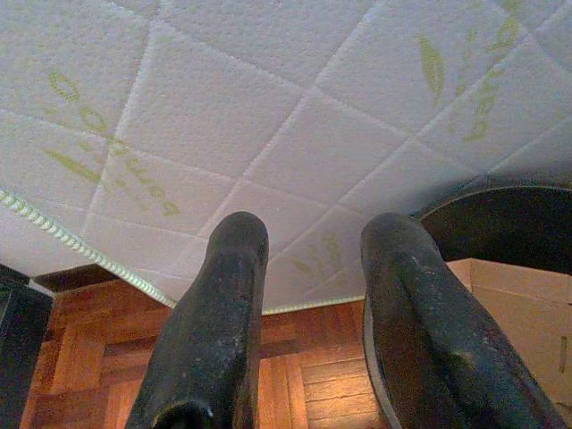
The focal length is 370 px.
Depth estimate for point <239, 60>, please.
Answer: 23.0 cm.
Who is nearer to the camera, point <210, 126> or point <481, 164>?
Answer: Point <210, 126> is the nearer one.
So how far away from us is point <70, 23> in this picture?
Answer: 20.1 cm.
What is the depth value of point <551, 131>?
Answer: 31.6 cm, roughly.
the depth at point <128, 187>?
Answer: Roughly 31.7 cm from the viewpoint.
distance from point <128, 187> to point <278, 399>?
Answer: ~43.0 cm
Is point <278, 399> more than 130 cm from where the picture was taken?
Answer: Nope
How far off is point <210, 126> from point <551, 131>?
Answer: About 29.4 cm.
